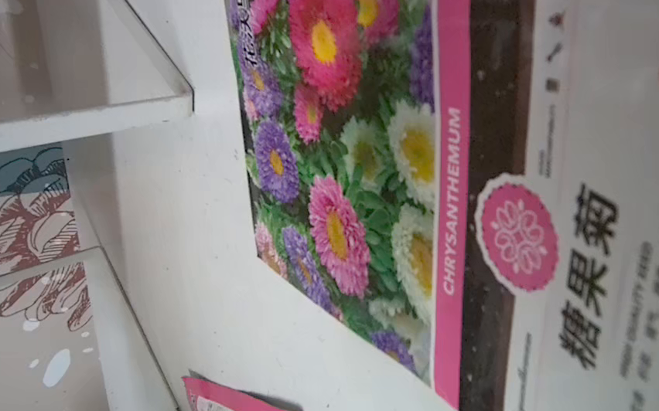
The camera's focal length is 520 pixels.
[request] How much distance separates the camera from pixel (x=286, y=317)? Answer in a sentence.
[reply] Pixel (x=286, y=317) appears at a camera distance of 8.8in.
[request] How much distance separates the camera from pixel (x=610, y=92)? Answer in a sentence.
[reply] Pixel (x=610, y=92) appears at a camera distance of 3.2in.
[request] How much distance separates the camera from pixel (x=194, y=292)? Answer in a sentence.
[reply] Pixel (x=194, y=292) appears at a camera distance of 12.8in.
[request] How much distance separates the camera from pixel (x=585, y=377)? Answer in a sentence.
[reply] Pixel (x=585, y=377) appears at a camera distance of 4.0in.
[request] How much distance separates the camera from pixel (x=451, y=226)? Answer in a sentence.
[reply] Pixel (x=451, y=226) appears at a camera distance of 4.9in.
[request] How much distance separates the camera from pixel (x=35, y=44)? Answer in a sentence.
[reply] Pixel (x=35, y=44) appears at a camera distance of 23.0in.
